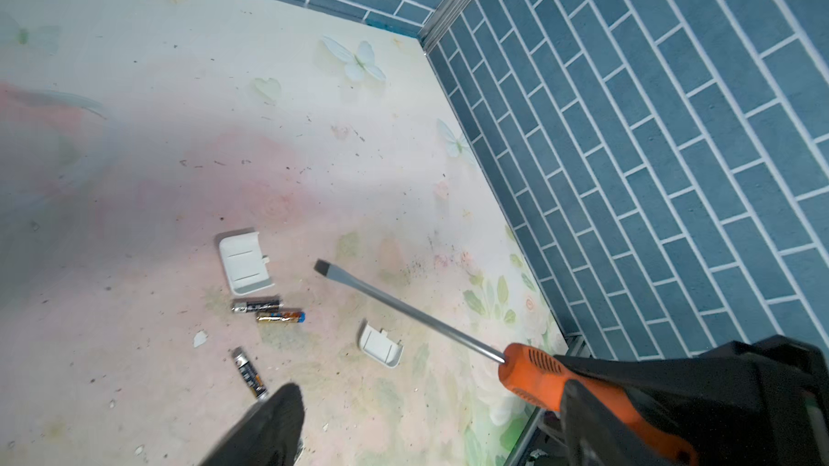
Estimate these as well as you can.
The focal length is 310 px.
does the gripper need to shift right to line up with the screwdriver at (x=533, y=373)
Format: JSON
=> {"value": true}
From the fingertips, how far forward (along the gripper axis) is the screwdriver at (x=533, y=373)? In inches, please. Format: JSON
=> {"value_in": 1.3}
